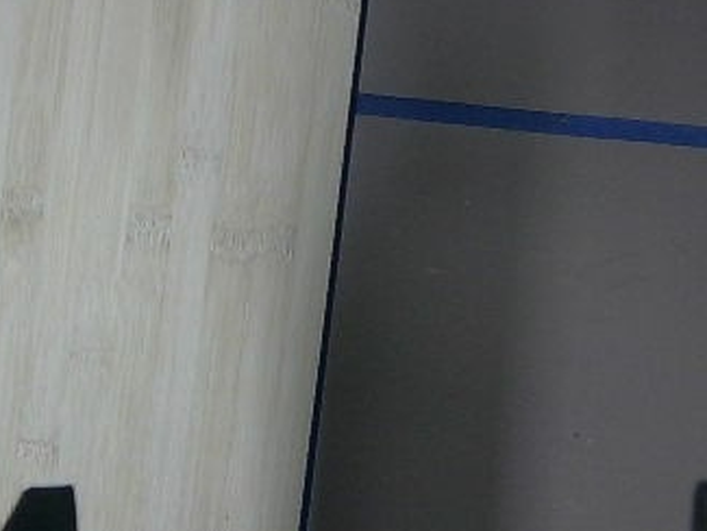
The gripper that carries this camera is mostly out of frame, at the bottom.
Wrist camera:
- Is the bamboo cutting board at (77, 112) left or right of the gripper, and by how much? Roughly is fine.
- left 11 centimetres
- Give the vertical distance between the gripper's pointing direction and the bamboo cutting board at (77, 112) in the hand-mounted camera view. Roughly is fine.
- up 4 centimetres
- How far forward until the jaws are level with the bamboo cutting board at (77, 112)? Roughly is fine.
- about 30 centimetres
